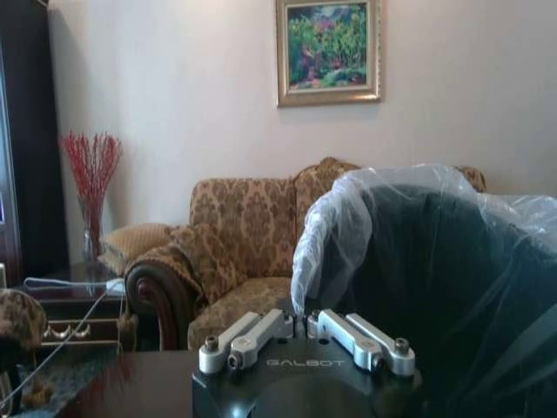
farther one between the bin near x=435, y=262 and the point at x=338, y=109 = The point at x=338, y=109.
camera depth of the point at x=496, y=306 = 23.2 centimeters.
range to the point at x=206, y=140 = 230.0 centimeters.
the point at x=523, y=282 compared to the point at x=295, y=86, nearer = The point at x=523, y=282.
